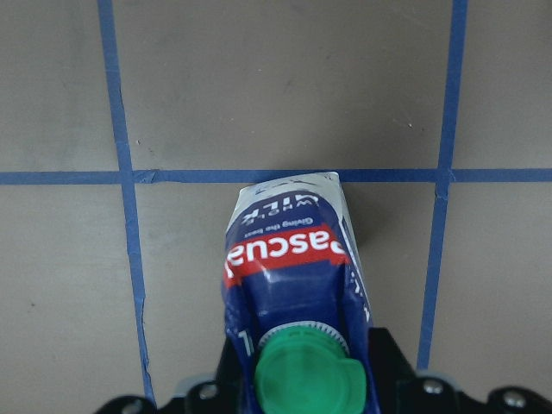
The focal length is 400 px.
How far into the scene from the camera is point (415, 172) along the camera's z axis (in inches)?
11.63

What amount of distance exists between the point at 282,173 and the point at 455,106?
0.132m

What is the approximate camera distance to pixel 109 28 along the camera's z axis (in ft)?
0.901

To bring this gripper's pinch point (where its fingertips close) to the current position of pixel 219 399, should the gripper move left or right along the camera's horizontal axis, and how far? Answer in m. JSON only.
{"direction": "left", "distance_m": 0.027}

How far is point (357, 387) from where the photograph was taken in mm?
121

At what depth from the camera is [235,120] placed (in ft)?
0.950

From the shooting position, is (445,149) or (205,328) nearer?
(445,149)

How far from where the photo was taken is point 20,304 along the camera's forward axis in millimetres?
339

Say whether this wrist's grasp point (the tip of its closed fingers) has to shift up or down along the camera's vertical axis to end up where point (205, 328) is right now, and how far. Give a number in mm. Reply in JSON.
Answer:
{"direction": "down", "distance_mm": 45}

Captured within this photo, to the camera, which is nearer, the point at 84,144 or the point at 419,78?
the point at 419,78

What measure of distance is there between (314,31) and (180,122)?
11.4 centimetres

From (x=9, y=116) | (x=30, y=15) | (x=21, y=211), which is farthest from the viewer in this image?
(x=21, y=211)

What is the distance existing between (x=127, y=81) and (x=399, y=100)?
194mm

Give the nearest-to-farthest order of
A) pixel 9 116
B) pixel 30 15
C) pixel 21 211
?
pixel 30 15 → pixel 9 116 → pixel 21 211

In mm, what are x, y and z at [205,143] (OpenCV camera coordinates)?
(-56, -45, 295)

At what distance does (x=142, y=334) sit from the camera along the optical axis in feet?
1.123

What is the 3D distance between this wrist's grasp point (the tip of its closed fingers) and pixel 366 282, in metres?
0.172

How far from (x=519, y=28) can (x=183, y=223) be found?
27.6 cm

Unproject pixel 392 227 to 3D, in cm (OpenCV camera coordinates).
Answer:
(8.6, 1.8, 30.8)

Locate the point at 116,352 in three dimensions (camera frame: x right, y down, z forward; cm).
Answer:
(-14.4, 13.0, 34.9)

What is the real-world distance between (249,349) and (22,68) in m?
0.275

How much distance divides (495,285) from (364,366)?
0.806 feet

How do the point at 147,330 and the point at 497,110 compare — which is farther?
the point at 147,330

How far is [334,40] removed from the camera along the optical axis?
272mm

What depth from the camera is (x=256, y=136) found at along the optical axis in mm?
292

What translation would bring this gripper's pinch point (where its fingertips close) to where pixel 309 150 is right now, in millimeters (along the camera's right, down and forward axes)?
(10, -100, 134)

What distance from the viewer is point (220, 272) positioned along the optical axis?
1.064 ft
